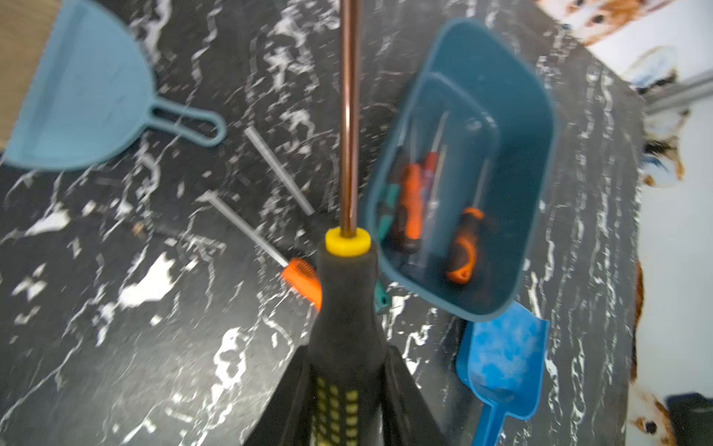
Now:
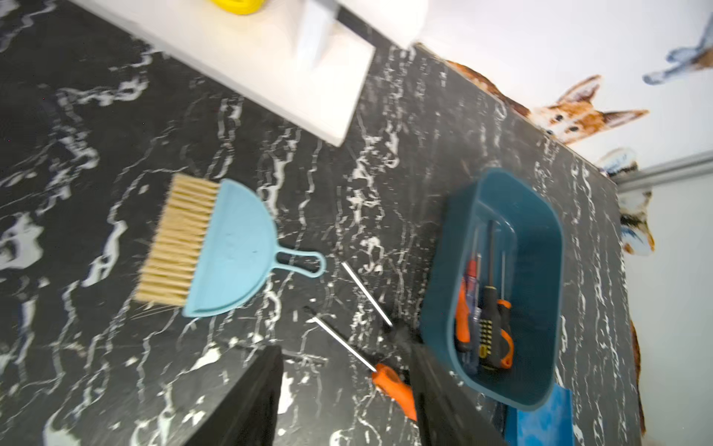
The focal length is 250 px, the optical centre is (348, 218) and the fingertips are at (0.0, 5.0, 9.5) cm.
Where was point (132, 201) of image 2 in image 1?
out of view
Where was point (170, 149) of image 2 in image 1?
out of view
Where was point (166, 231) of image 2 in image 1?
out of view
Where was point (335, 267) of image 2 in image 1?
[242, 140]
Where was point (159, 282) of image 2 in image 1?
out of view
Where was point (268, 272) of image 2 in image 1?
[140, 128]
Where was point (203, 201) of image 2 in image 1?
[36, 17]
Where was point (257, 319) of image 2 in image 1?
[124, 186]
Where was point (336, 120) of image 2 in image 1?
out of view
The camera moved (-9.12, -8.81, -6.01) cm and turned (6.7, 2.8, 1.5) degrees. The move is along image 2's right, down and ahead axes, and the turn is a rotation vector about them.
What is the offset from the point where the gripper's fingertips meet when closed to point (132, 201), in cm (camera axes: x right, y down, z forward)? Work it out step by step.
Match in image 1: out of view, so can't triangulate
Depth ≈ 22.2 cm
Right of the camera ≈ -19.3 cm
Down from the camera ≈ -1.4 cm
Offset = (right, down, depth) - fingertips = (-19.3, -1.4, 22.2) - (0.0, 5.0, 9.5) = (-19.3, -6.4, 12.7) cm
Between the fingers? no
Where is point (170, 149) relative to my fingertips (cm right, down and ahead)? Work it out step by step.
Match in image 1: out of view, so can't triangulate
Depth ≈ 24.1 cm
Right of the camera ≈ -17.2 cm
Down from the camera ≈ -6.3 cm
Offset = (right, down, depth) - fingertips = (-17.2, -6.3, 24.1) - (0.0, 5.0, 9.5) = (-17.2, -11.3, 14.6) cm
Between the fingers? no
